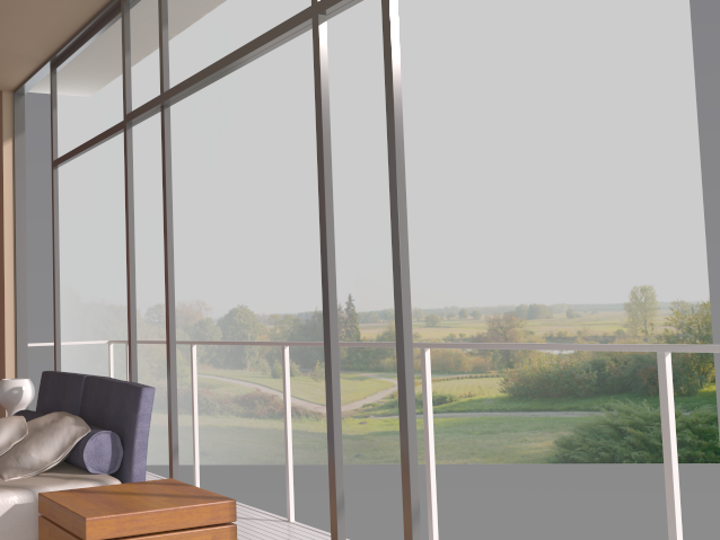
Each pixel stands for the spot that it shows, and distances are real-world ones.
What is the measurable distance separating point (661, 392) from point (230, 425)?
2206 centimetres

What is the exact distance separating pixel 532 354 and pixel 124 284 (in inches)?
404

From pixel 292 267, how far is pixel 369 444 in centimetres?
468

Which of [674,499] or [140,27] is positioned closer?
[674,499]

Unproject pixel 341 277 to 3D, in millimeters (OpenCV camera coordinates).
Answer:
(-465, 191, 24636)

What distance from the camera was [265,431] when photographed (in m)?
24.7

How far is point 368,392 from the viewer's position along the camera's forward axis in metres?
24.4

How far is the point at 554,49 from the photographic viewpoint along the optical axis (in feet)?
79.6

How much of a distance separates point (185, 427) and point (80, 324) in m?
3.85

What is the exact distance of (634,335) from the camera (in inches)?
935

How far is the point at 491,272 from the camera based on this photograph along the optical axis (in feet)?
79.4

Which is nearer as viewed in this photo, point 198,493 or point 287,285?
point 198,493

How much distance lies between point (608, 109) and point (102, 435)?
2140cm

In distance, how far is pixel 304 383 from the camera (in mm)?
24648

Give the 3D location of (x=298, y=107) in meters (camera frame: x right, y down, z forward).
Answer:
(-1.54, -4.08, 24.95)

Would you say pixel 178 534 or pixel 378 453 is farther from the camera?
pixel 378 453

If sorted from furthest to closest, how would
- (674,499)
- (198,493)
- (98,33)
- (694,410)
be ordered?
(694,410)
(98,33)
(198,493)
(674,499)

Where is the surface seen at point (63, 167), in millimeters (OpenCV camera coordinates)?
(-7763, -2690, 25654)

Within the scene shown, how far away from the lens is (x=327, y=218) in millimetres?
3778

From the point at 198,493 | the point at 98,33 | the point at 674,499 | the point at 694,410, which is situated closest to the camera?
the point at 674,499

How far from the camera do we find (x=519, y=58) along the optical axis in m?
24.3

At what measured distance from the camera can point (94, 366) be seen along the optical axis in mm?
25323

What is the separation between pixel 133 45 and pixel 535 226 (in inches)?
716
